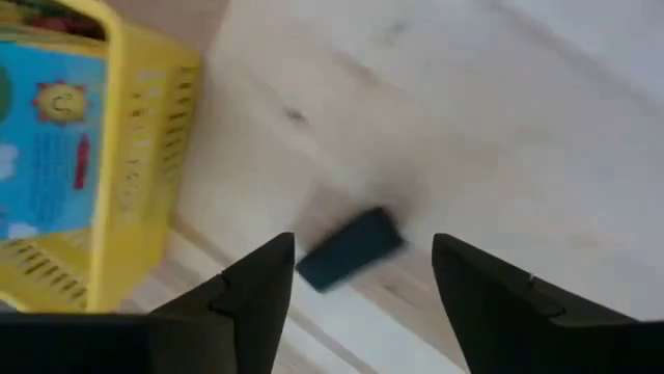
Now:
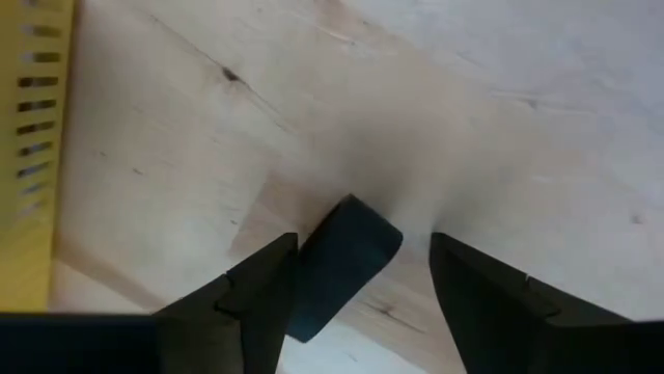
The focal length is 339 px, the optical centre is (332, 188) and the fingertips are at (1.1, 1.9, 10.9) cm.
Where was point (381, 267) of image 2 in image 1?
[390, 257]
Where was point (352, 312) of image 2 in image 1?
[364, 285]
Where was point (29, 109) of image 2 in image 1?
[172, 132]
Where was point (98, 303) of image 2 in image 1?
[195, 261]
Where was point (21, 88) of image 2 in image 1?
[169, 121]
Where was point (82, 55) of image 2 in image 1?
[203, 98]
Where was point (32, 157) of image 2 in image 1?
[169, 161]
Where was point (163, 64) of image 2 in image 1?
[255, 106]
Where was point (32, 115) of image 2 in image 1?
[173, 136]
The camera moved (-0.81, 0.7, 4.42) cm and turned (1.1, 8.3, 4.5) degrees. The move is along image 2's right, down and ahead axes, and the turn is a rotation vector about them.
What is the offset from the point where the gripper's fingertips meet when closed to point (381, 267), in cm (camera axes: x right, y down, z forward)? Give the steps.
Match in image 1: (390, 257)
Lens distortion: small
With the camera's turn undone = (390, 257) rotated by (-1.1, -8.3, -4.5) degrees = (346, 260)
Shift in x = 346 - 381 = -35 px
Pixels from centre = 346 - 332 = 14 px
Depth = (focal length * move right - pixels from centre * move ahead) / shift = (339 * (-0.81) - 14 * 4.42) / (-35) = (-274.59 - 61.88) / (-35) = -336.47 / (-35) = 9.6 cm
Right of the camera = (x - centre x) * depth / focal length = (381 - 332) * 9.6 / 339 = 1.4 cm
Down from the camera = (y - centre y) * depth / focal length = (267 - 188) * 9.6 / 339 = 2.2 cm
From the fingertips = (right, down, depth) - fingertips = (1.4, 2.2, 9.6) - (1.1, 1.9, 10.9) = (0.3, 0.3, -1.3) cm
Between the fingers? yes
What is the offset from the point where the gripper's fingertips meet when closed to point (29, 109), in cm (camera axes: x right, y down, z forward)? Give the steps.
Match in image 1: (172, 132)
Lens distortion: small
With the camera's turn undone = (172, 132) rotated by (-1.1, -8.3, -4.5) degrees = (104, 150)
Shift in x = 104 - 29 = 75 px
Pixels from centre = 104 - 332 = -228 px
Depth = (focal length * move right - pixels from centre * move ahead) / shift = (339 * (-0.81) - (-228) * 4.42) / 75 = (-274.59 - (-1007.76)) / 75 = 733.17 / 75 = 9.8 cm
Right of the camera = (x - centre x) * depth / focal length = (29 - 332) * 9.8 / 339 = -8.8 cm
Down from the camera = (y - centre y) * depth / focal length = (109 - 188) * 9.8 / 339 = -2.3 cm
From the fingertips = (right, down, depth) - fingertips = (-8.8, -2.3, 9.8) - (1.1, 1.9, 10.9) = (-9.9, -4.2, -1.1) cm
Between the fingers? no
